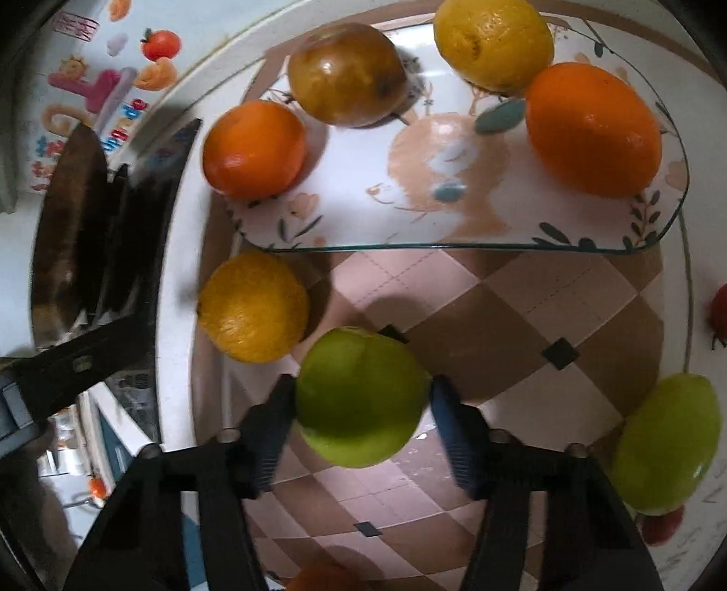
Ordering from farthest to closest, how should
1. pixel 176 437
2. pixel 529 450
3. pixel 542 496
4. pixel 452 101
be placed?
pixel 176 437
pixel 452 101
pixel 542 496
pixel 529 450

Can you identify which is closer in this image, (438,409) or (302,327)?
(438,409)

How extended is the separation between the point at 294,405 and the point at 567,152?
0.460 ft

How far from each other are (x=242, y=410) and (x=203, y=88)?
15.61 inches

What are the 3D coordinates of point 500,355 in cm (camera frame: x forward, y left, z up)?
(11.4, -6.0, -2.6)

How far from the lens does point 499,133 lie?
114mm

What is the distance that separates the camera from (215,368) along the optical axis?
0.625 ft

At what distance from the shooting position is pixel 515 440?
0.070 m

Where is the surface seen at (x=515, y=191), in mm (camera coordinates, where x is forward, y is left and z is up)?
(109, -67, 47)

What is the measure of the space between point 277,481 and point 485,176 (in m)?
0.218

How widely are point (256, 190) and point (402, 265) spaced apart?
0.286ft

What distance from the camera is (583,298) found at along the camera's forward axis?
0.099m

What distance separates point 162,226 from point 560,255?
0.347 m

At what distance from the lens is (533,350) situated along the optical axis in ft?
0.353

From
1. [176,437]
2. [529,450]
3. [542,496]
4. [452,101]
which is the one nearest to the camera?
[529,450]

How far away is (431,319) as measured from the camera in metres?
0.129

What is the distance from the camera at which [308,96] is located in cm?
11.3

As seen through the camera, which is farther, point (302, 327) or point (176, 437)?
point (176, 437)

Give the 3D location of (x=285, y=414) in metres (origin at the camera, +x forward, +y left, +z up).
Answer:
(0.095, 0.028, -0.043)

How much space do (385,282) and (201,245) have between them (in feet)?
0.562

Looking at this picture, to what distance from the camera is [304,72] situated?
104mm

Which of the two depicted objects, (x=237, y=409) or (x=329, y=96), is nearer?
(x=329, y=96)

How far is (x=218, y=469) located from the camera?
58 mm
